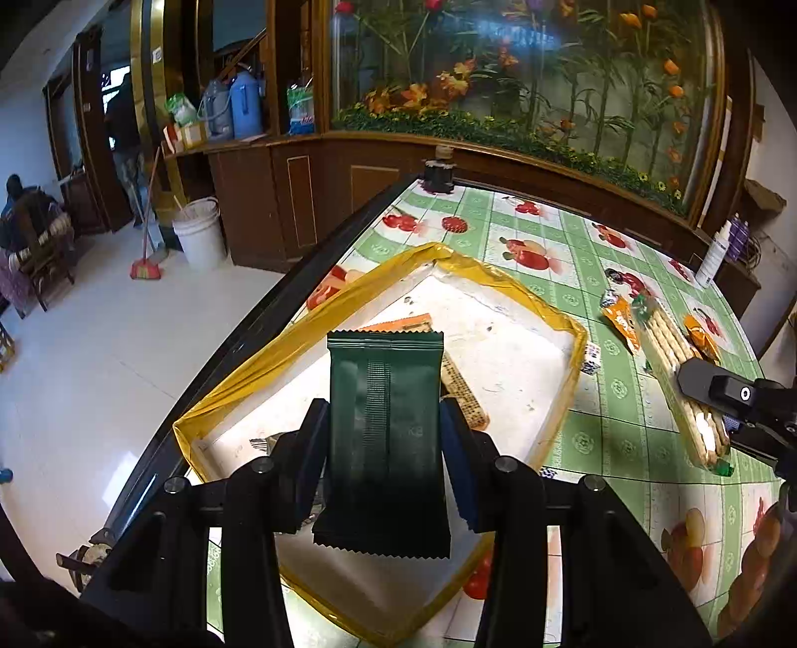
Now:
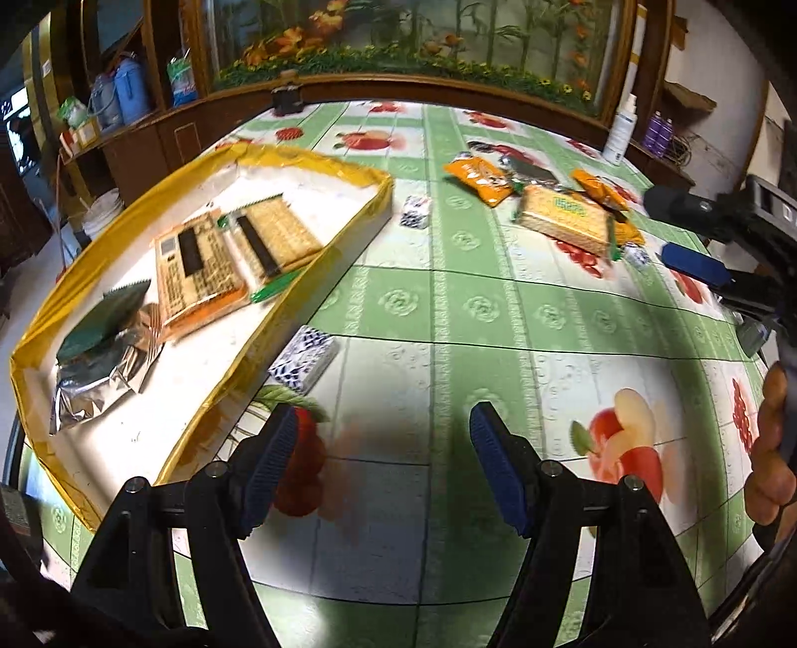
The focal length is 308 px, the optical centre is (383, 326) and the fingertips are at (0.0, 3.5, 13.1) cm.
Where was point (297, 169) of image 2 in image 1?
[498, 292]
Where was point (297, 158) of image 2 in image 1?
[503, 283]
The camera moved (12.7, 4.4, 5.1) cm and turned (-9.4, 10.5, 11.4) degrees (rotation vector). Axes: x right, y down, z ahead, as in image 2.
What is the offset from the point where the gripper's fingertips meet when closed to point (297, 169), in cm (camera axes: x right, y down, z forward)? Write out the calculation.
In image 1: (498, 292)
Lens distortion: too large to triangulate
Depth by eye: about 24.7 cm
Right of the camera: about -7.9 cm
Down from the camera: about -14.4 cm
Offset = (right, down, depth) - fingertips = (-7.9, -14.4, 24.7) - (0.0, 3.5, 13.1) = (-7.9, -17.9, 11.6) cm
Would closing now pinch that exact spot? no
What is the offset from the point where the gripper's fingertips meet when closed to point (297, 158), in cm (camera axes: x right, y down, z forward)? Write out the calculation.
In image 1: (503, 283)
Lens distortion: too large to triangulate
Depth by eye: about 24.1 cm
Right of the camera: about -7.7 cm
Down from the camera: about -15.3 cm
Offset = (right, down, depth) - fingertips = (-7.7, -15.3, 24.1) - (0.0, 3.5, 13.1) = (-7.7, -18.8, 11.0) cm
Would closing now pinch that exact spot? no
